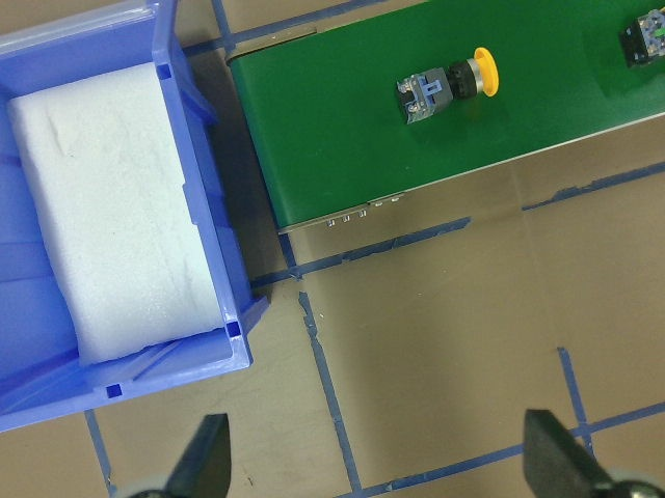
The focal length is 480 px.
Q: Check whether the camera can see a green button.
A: No
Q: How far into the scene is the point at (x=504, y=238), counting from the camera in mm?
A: 487
